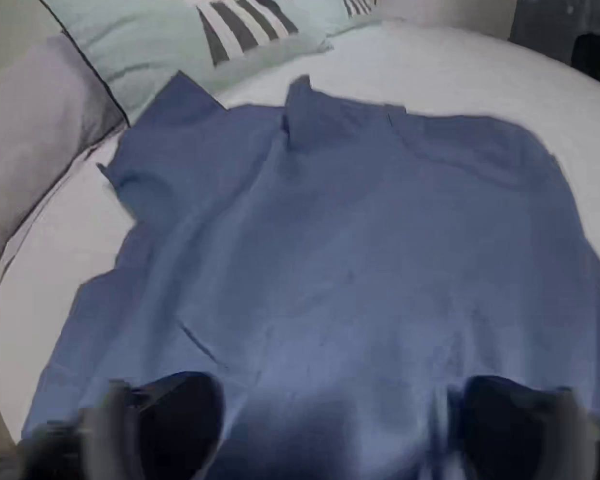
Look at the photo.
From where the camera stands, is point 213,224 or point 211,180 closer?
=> Point 213,224, it seems.
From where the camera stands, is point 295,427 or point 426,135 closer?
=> Point 295,427, it seems.
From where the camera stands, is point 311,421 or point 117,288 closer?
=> Point 311,421, it seems.
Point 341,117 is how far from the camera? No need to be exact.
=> I'd estimate 22 centimetres.
